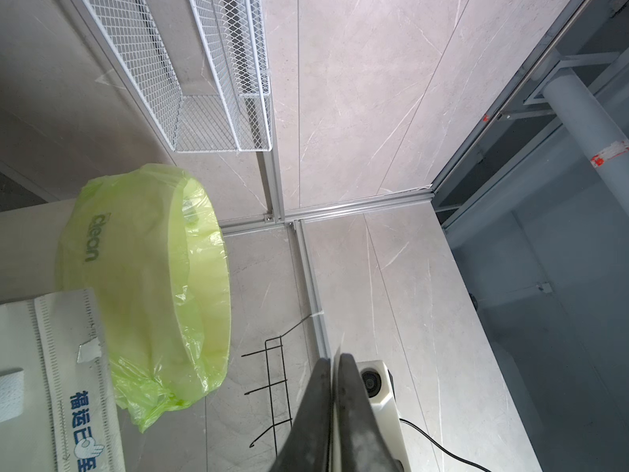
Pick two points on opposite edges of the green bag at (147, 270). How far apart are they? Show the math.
Physical size ≈ 25.6 cm
Edge pixels: (100, 177), (209, 392)
Size in pixels = √((209 − 100)² + (392 − 177)²) = 241 px
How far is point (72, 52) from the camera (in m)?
0.334
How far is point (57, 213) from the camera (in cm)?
28.1
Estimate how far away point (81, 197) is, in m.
0.282
